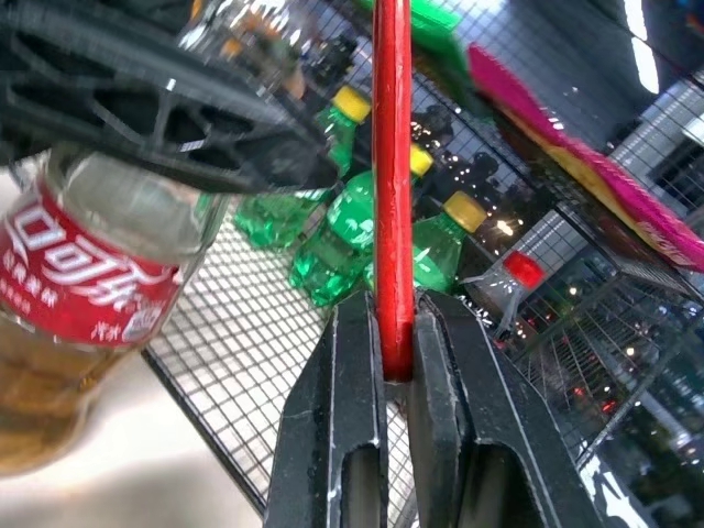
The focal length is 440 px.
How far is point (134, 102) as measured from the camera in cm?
7.9

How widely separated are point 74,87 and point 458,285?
0.958 ft

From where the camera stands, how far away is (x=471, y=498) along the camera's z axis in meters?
0.062

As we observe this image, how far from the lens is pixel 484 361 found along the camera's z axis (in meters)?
0.070

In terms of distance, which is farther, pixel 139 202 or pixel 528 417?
pixel 139 202

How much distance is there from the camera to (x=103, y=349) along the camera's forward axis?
12.7 cm

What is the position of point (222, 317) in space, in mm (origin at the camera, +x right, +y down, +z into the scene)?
(-84, 37, 288)

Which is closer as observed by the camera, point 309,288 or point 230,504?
point 230,504

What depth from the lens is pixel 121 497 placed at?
0.174 m

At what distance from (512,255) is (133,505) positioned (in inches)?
10.94

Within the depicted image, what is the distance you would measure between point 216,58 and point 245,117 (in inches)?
0.49

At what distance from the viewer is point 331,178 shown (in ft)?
0.344

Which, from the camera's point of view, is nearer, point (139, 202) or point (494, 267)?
point (139, 202)

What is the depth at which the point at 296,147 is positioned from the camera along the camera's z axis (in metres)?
0.093

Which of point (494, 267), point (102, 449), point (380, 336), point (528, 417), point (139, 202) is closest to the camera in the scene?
point (528, 417)

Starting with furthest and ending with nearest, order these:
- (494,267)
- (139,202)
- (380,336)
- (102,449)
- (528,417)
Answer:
(494,267)
(102,449)
(139,202)
(380,336)
(528,417)

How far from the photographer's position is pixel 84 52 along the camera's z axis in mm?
72

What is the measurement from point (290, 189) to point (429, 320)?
4.3 centimetres

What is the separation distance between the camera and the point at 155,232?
0.111 m

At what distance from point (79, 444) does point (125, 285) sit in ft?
0.347

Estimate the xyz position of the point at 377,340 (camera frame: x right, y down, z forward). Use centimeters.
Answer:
(0.5, 1.4, 7.7)

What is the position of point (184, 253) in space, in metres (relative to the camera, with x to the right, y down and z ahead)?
(-0.046, -0.002, 0.122)
